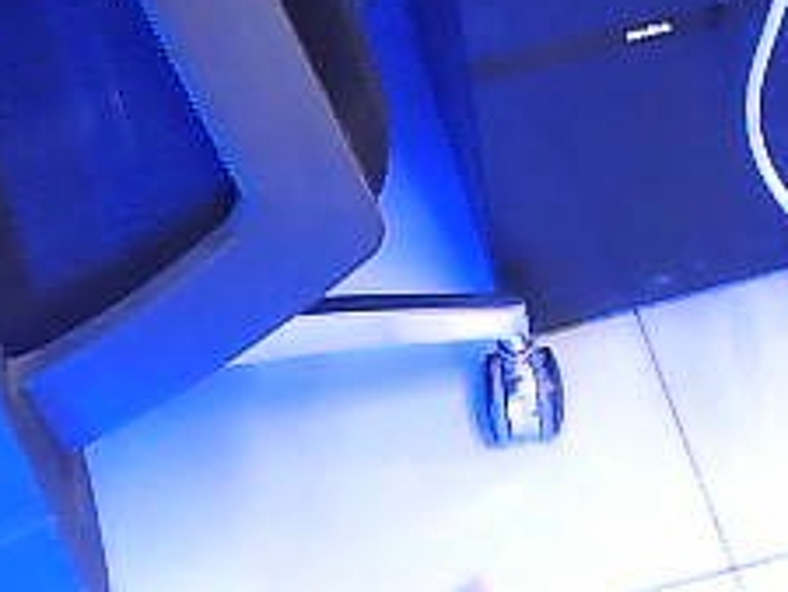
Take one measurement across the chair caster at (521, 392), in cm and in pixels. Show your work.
Physical size ≈ 6.5 cm
Edges: (521, 341), (521, 443)
Size in the image = 443 − 341 = 102 px
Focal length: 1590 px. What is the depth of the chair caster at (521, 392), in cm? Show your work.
Depth = focal length × physical size / size in the image = 1590 × 6.5 / 102 = 101.3 cm
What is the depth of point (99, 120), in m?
0.590
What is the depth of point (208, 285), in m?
0.616
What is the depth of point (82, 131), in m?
0.592
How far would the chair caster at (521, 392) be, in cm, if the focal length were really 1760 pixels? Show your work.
Depth = focal length × physical size / size in the image = 1760 × 6.5 / 102 = 112.2 cm
